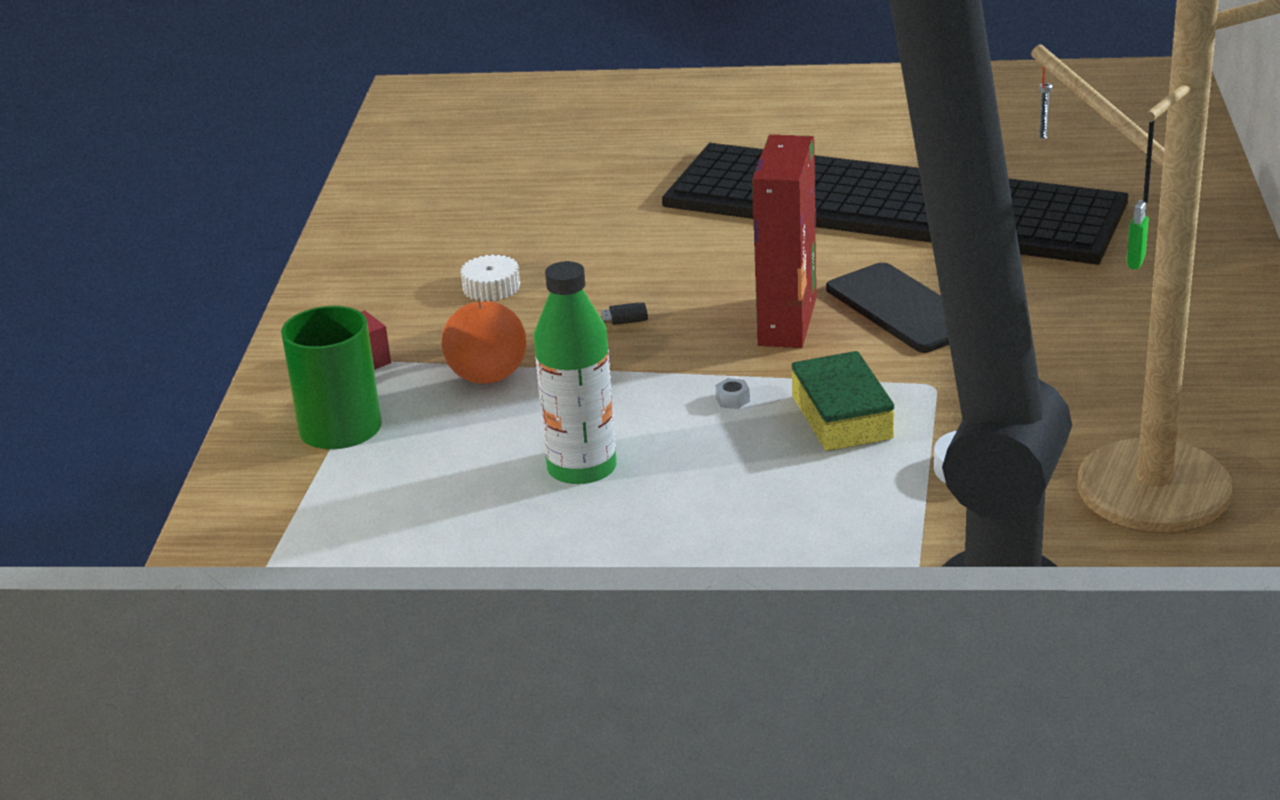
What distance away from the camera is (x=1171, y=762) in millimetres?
1117

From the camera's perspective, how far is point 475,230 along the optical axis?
79.44 inches

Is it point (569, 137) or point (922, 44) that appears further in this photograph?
point (569, 137)

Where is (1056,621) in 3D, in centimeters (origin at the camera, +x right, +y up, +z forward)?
(21.8, -11.6, 107.2)

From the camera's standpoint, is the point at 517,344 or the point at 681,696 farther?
the point at 517,344

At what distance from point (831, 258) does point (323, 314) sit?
19.69 inches

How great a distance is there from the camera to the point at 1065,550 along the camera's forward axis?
151.8 centimetres

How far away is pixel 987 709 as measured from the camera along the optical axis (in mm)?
1107

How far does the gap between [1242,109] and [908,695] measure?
1.167 meters

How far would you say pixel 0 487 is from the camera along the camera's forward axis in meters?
3.011

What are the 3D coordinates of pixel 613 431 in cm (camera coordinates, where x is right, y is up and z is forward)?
(-2.1, -2.5, 163.0)

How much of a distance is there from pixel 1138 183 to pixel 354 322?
81.0 centimetres

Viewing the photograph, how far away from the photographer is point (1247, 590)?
105.2cm

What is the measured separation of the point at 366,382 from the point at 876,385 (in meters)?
0.417

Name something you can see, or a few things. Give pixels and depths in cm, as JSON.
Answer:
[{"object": "phone", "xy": [894, 304], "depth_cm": 182.8}, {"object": "sponge", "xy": [842, 400], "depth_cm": 164.8}]

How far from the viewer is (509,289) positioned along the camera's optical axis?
189.7 cm

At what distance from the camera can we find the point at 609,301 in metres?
1.880

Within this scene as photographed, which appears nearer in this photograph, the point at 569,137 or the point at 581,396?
the point at 581,396
